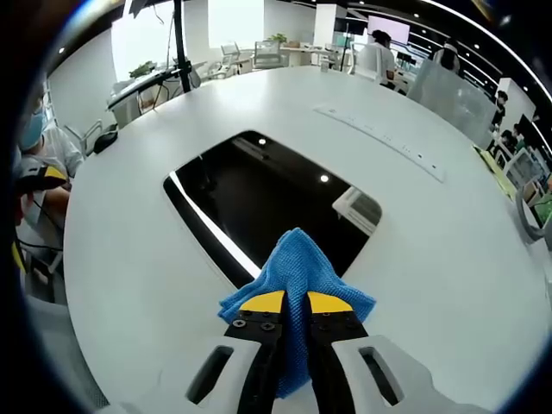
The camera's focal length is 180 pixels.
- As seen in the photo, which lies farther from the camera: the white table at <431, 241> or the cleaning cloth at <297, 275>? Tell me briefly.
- I think the white table.
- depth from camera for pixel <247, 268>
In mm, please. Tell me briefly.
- That's 152 millimetres.
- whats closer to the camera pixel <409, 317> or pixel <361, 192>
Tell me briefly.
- Pixel <409, 317>, I think.
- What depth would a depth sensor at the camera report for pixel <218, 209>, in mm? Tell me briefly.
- I'd estimate 189 millimetres.
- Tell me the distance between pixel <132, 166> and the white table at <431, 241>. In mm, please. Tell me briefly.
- My estimate is 494 millimetres.
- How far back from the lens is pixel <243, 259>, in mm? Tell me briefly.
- Its depth is about 158 millimetres.
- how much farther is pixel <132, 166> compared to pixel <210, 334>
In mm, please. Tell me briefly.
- Depth difference is 124 millimetres.
